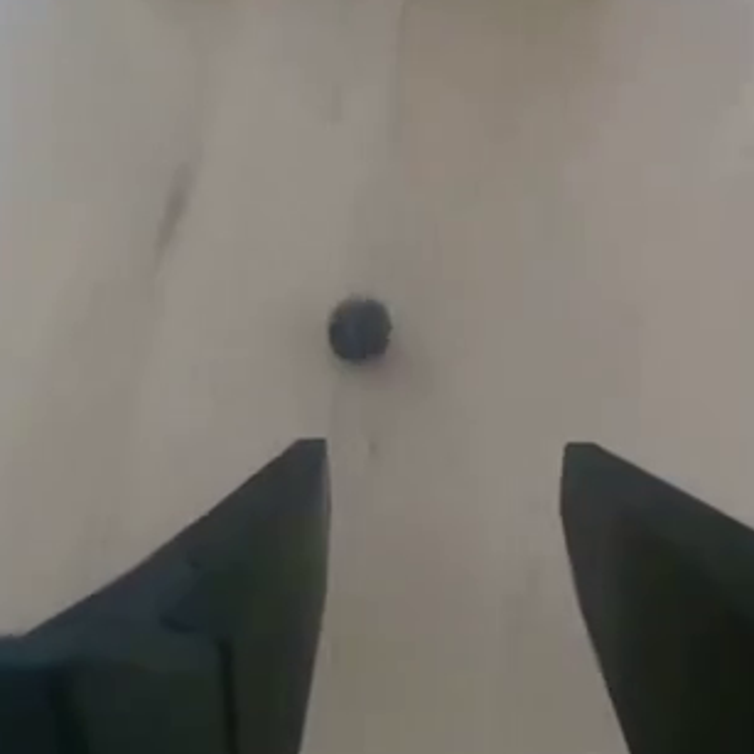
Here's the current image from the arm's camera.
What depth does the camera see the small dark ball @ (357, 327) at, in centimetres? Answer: 20
